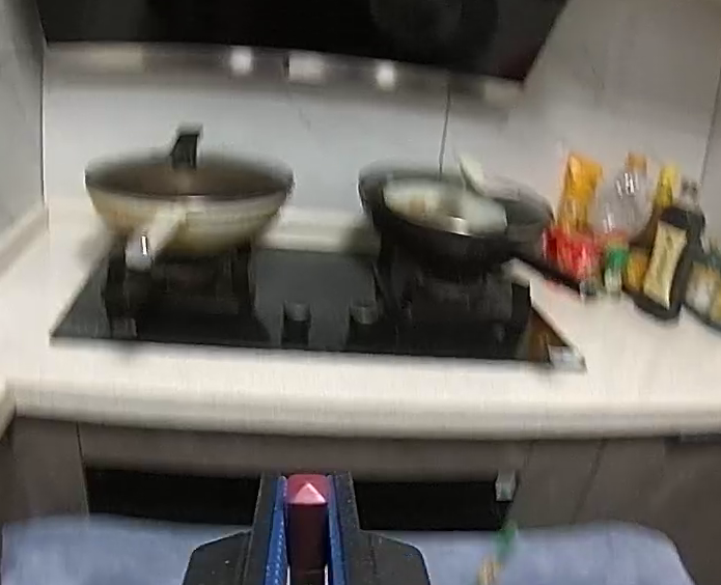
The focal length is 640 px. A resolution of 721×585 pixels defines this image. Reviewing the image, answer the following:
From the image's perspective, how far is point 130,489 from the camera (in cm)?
76.9

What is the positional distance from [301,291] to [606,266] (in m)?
0.61

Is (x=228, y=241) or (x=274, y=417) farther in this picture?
(x=228, y=241)

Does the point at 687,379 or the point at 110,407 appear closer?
the point at 110,407

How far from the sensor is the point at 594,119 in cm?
127.0

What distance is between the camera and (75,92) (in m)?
1.09

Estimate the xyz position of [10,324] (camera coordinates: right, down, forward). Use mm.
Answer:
(-482, 40, 789)

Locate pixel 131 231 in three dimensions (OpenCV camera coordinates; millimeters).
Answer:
(-319, -87, 851)

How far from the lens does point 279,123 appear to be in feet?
3.88

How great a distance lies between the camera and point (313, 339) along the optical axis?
871 mm

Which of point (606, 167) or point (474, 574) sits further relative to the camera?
point (606, 167)

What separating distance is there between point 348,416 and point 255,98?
683 millimetres

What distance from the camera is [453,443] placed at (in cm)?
80.2

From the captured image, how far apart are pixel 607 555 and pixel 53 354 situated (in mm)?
700

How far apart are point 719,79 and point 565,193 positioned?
50.6 centimetres

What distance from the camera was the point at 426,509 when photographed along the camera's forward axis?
846 millimetres

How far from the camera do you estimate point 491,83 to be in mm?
1151

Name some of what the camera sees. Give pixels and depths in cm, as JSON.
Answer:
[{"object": "green chopstick", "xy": [489, 563], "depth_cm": 56.4}, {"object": "blue mat", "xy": [118, 572], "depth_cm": 51.0}]
